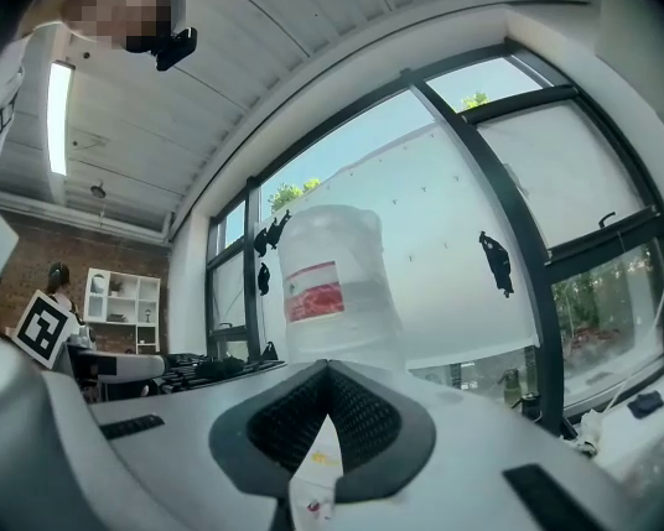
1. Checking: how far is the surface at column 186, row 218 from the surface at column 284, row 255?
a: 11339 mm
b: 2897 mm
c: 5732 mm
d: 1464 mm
b
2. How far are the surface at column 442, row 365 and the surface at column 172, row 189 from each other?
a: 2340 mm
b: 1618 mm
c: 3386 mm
c
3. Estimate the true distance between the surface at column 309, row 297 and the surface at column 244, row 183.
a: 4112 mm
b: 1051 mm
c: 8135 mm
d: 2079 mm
d
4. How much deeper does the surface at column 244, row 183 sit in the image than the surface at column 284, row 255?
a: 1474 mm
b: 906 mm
a
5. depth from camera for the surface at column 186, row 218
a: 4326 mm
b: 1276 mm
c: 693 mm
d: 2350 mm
d
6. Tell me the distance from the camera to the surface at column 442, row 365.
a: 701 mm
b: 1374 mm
a
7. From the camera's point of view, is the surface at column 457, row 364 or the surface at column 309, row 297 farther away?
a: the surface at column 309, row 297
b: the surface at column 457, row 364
b
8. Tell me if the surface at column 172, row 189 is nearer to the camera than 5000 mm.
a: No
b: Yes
b
